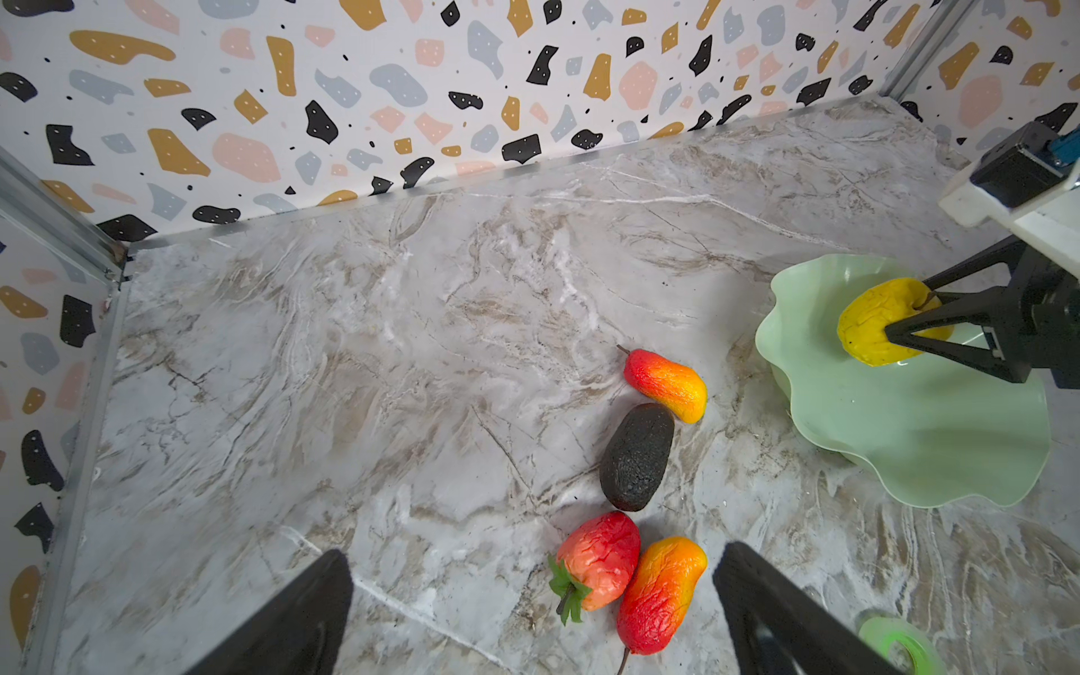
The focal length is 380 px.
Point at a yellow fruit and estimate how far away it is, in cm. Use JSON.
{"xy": [890, 301], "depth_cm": 32.1}
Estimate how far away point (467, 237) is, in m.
0.458
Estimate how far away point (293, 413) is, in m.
0.353
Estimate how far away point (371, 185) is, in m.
0.505
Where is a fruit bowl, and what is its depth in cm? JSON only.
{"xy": [946, 430], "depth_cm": 33.8}
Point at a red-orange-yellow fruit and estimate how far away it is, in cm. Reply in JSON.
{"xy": [661, 378], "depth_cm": 34.1}
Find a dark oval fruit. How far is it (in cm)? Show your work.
Pixel: (639, 446)
Edges: (616, 507), (658, 404)
Size in pixels = √((658 - 616)² + (507 - 404)²) = 111 px
Physical size ≈ 8.8 cm
Depth = focal length · physical size / size in pixels = 380 · 8.8 / 111 = 30.1 cm
